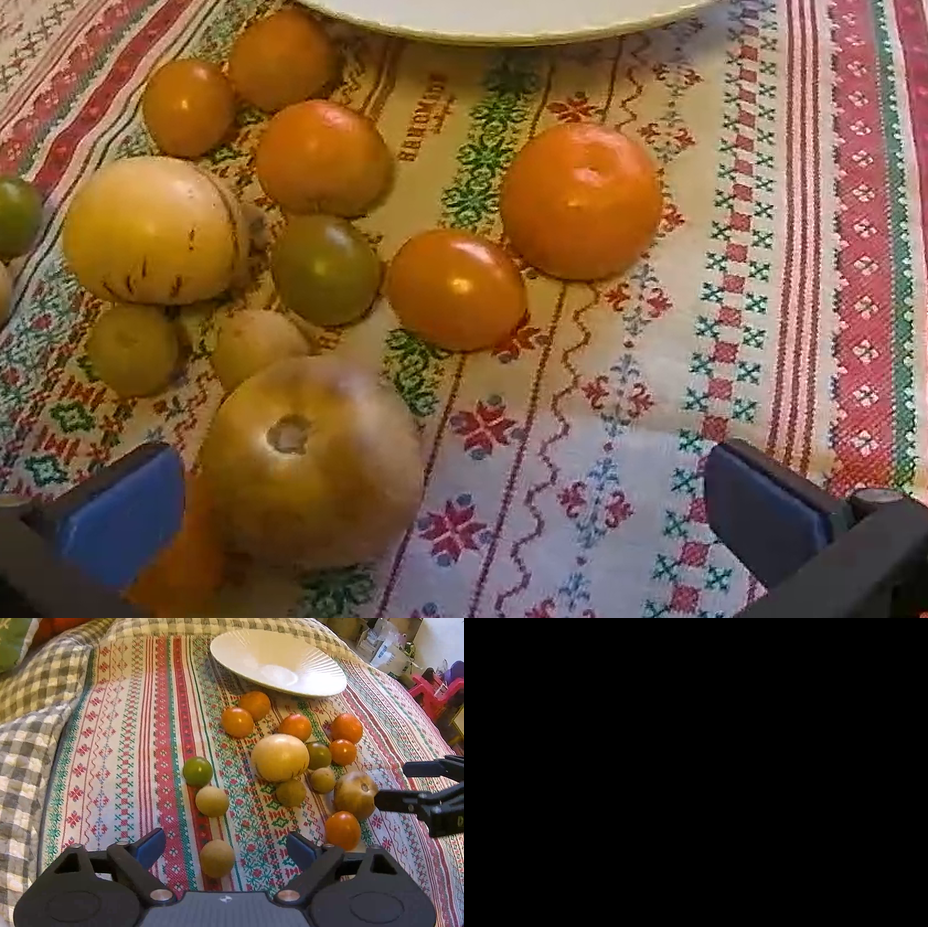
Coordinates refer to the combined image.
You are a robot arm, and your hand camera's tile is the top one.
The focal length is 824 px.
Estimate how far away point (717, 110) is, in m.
0.261
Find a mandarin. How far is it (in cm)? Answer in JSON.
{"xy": [581, 202], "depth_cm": 20.9}
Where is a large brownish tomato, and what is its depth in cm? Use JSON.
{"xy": [312, 462], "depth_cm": 16.9}
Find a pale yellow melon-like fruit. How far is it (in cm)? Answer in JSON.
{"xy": [151, 232], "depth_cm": 21.0}
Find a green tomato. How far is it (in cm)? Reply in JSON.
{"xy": [8, 210], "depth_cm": 25.7}
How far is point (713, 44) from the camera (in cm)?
28.1
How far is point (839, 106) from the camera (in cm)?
26.6
